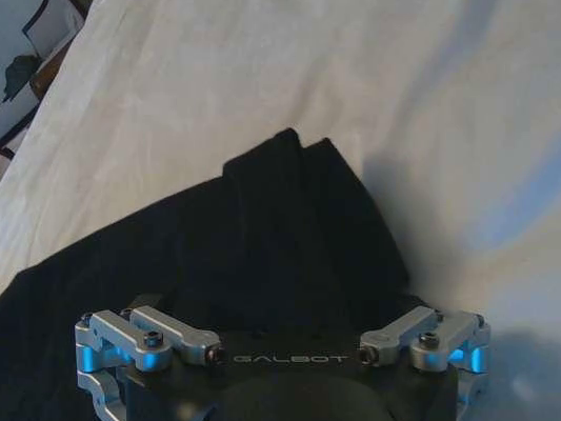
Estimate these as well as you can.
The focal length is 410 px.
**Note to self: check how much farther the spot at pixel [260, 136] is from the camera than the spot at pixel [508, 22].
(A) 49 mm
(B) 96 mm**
B

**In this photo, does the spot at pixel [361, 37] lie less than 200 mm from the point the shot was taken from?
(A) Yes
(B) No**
B

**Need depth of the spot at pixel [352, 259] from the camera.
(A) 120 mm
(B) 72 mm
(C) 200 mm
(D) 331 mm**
C

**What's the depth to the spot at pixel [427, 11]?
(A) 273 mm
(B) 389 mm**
A

